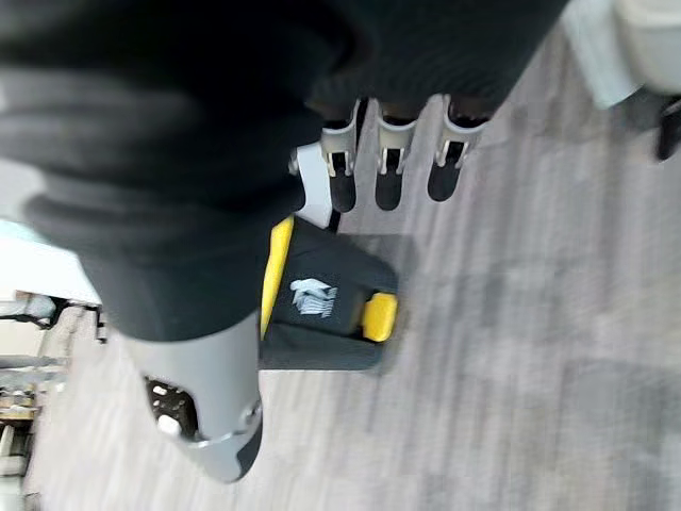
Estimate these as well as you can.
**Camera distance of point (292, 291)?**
about 673 mm

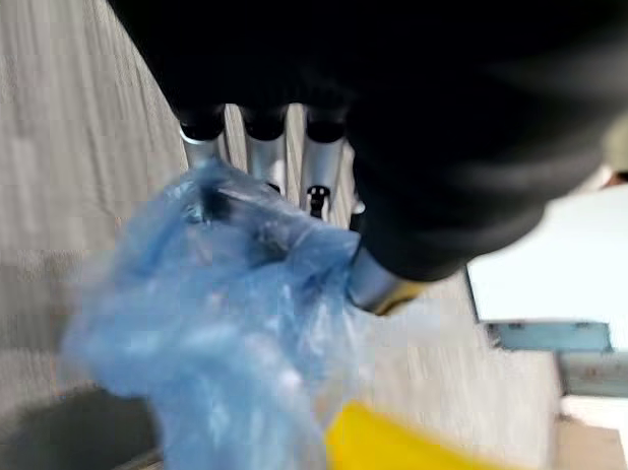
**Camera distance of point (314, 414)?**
about 126 mm

